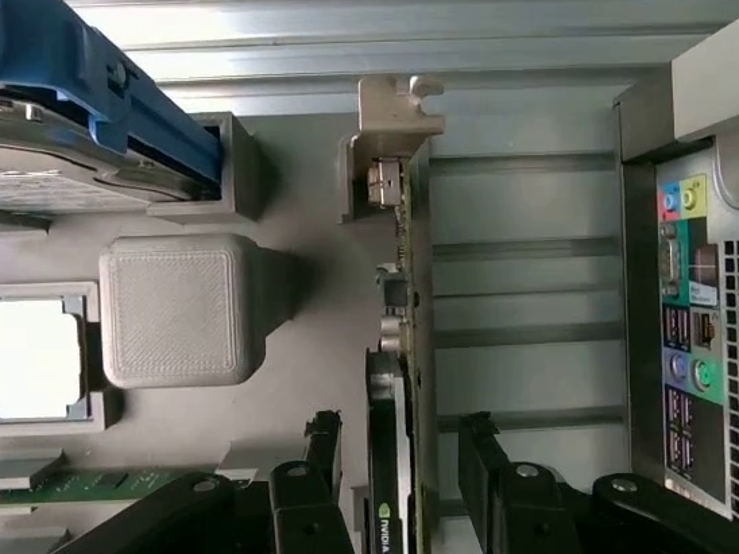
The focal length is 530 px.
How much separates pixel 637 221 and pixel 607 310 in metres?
0.044

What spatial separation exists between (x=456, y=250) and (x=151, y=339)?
0.169 meters

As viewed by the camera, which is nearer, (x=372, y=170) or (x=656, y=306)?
(x=372, y=170)

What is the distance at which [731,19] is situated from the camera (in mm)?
242

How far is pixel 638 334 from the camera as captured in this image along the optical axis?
0.751 feet

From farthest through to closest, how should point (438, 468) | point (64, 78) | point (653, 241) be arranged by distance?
point (438, 468)
point (653, 241)
point (64, 78)

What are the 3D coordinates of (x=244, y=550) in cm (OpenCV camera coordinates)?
(-2.3, 5.1, 9.8)

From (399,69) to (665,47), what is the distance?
12.4 centimetres

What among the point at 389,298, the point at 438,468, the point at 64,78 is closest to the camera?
the point at 64,78

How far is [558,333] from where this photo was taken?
246mm

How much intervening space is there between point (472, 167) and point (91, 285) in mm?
176

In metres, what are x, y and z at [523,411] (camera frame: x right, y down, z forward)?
(0.072, 0.063, 0.247)

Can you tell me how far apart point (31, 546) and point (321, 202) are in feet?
0.641

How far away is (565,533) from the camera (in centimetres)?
8.3

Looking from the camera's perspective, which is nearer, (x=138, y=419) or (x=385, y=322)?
(x=385, y=322)

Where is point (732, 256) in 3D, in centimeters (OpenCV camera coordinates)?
(12.8, -0.7, 18.4)

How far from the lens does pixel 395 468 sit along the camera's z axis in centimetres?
16.5

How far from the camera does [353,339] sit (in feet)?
0.788

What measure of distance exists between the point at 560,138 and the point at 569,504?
0.186 meters

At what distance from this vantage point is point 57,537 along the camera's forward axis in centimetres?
23.6

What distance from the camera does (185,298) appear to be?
98 millimetres

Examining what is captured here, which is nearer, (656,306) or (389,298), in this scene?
(389,298)

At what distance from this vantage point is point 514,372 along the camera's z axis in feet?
0.809
